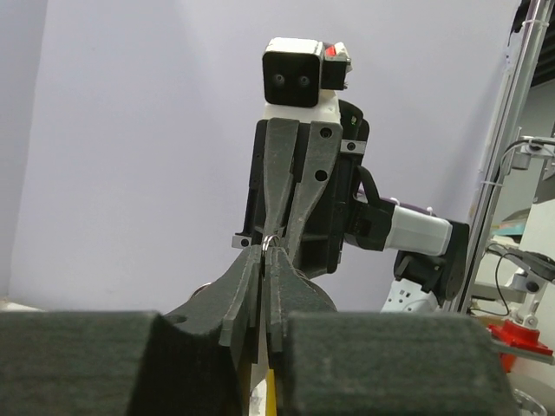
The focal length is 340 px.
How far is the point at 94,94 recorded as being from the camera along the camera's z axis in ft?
2.54

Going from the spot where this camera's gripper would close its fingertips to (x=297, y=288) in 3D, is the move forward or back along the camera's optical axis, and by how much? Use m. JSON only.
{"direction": "back", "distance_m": 0.054}

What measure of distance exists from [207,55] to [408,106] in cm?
45.5

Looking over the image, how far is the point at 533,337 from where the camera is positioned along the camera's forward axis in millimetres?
1232

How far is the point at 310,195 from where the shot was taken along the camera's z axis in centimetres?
20.0

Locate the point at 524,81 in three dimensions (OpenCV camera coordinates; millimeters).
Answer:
(505, -270, 696)

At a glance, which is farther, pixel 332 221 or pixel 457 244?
pixel 457 244

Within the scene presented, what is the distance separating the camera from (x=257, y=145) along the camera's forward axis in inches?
9.47

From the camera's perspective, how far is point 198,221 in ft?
2.58

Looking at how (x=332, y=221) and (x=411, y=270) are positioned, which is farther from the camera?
(x=411, y=270)

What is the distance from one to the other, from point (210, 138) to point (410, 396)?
77.7 centimetres

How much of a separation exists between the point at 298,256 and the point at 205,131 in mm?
612

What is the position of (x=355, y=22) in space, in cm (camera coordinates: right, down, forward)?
(16.0, -40.7, 72.4)

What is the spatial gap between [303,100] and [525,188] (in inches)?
172.63

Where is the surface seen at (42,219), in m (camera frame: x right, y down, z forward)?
(-0.574, 0.018, 0.810)

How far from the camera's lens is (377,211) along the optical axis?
0.35 m

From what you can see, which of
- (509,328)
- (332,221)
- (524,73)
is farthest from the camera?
(509,328)

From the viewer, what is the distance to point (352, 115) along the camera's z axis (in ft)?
1.00

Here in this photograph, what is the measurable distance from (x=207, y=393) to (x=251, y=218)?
19.2 centimetres

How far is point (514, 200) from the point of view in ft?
12.46

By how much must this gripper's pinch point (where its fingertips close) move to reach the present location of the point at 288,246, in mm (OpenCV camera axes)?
(11, -1, 31)

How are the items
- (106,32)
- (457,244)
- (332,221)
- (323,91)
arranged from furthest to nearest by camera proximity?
1. (106,32)
2. (457,244)
3. (323,91)
4. (332,221)

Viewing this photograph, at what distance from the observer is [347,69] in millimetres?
240

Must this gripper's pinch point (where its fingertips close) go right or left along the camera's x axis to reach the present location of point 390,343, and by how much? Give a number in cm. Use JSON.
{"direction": "right", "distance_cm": 1.7}

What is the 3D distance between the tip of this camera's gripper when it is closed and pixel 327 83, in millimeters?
151

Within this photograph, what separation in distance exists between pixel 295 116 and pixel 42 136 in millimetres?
794

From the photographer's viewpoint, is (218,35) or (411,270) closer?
(411,270)
